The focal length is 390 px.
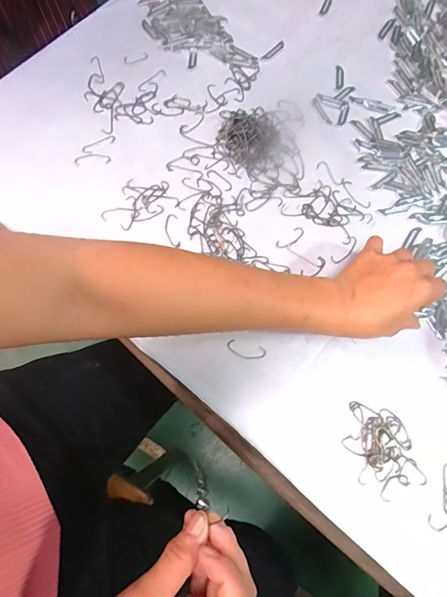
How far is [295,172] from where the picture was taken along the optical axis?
444 mm

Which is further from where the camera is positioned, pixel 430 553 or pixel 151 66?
pixel 151 66

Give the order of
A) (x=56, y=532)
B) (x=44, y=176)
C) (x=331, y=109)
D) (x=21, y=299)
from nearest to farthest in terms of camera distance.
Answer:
(x=21, y=299), (x=56, y=532), (x=44, y=176), (x=331, y=109)

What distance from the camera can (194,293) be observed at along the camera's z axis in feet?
0.914

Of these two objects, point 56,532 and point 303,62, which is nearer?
point 56,532

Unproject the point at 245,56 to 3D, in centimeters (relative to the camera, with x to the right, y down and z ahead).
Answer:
(2.8, -30.5, 49.1)

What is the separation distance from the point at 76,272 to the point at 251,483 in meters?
0.988

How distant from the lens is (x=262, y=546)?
2.021ft

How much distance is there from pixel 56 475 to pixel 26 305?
23.4cm

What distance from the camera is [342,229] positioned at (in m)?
0.427

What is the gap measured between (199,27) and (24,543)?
0.577 meters

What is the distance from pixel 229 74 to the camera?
48.1 cm

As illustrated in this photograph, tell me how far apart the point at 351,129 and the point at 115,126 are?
0.920 ft

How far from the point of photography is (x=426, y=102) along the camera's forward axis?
48.2cm

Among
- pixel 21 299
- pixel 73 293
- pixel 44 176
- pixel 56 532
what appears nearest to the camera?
pixel 21 299

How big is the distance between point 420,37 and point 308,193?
0.945 feet

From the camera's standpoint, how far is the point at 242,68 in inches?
19.19

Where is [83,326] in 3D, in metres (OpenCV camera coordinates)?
(-0.096, 0.019, 0.264)

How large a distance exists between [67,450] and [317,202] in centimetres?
37.7

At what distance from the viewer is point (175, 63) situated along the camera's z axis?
19.10 inches

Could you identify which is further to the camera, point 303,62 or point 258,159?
point 303,62

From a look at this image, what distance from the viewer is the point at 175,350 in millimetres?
379

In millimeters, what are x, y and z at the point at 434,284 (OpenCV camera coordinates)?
(184, -12, 339)
